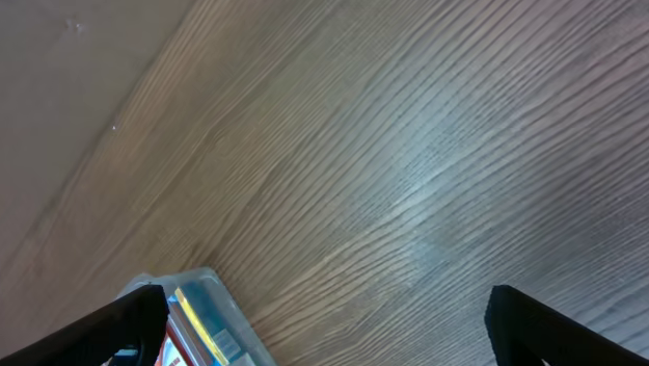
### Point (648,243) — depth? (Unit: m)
0.262 m.

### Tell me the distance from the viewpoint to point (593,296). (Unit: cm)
27.6 cm.

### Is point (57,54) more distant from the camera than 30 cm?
Yes.

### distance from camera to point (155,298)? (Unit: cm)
9.1 cm.

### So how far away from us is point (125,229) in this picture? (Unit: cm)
51.2 cm.

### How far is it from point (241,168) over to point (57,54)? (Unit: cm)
26.9 cm.

